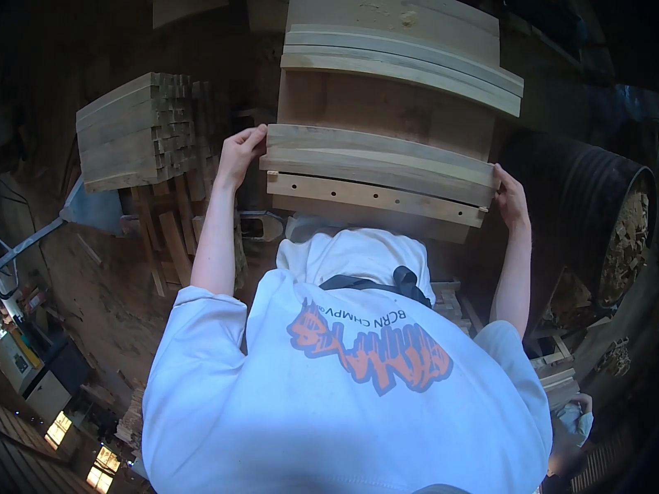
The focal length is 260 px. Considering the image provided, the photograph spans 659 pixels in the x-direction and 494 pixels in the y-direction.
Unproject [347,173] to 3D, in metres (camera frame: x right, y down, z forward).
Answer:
(0.034, -0.135, 0.454)

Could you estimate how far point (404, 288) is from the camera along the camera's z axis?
411mm

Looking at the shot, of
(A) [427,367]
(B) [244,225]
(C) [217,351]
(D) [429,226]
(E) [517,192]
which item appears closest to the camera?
(A) [427,367]

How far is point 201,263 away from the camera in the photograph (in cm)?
37.2

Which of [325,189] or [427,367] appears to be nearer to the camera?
[427,367]

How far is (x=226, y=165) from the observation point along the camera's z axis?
0.407m

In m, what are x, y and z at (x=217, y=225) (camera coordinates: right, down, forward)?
(-0.187, -0.037, 0.394)

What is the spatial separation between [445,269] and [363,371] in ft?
4.927

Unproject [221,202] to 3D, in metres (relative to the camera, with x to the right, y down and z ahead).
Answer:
(-0.184, -0.077, 0.403)

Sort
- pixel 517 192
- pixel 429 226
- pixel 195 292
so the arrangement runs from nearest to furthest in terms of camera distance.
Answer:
pixel 195 292
pixel 517 192
pixel 429 226

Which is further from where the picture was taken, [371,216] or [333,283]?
[371,216]

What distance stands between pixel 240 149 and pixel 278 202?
0.160m

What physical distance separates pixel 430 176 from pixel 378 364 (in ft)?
1.156

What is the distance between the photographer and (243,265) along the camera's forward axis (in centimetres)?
127.8

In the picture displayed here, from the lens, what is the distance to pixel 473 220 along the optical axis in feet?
1.556

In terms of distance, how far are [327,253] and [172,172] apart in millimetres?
608

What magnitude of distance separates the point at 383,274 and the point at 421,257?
108mm

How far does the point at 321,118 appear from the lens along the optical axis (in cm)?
45.0

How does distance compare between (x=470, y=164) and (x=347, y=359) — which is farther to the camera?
(x=470, y=164)

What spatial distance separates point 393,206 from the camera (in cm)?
48.0

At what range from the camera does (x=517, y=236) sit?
0.393 m

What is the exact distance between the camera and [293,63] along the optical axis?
360 millimetres

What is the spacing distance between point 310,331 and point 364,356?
0.064 m
